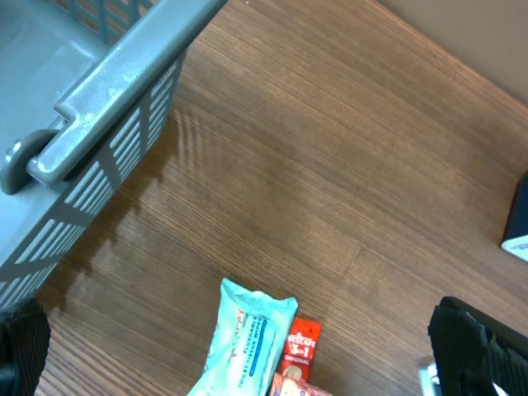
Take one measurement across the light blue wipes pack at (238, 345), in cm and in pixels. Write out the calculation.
True span ≈ 6.4 cm
Edge pixels: (214, 338), (279, 357)
Span in the image = √((279 - 214)² + (357 - 338)²) = 68 px
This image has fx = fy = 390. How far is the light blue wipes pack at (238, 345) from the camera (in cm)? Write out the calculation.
Distance from the camera = focal length × true span / span in the image = 390 × 6.4 / 68 = 36.7 cm
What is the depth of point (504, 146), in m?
0.48
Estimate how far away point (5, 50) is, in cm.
36.8
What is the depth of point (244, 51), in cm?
44.1
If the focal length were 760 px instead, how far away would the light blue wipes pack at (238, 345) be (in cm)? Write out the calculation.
Distance from the camera = focal length × true span / span in the image = 760 × 6.4 / 68 = 71.5 cm
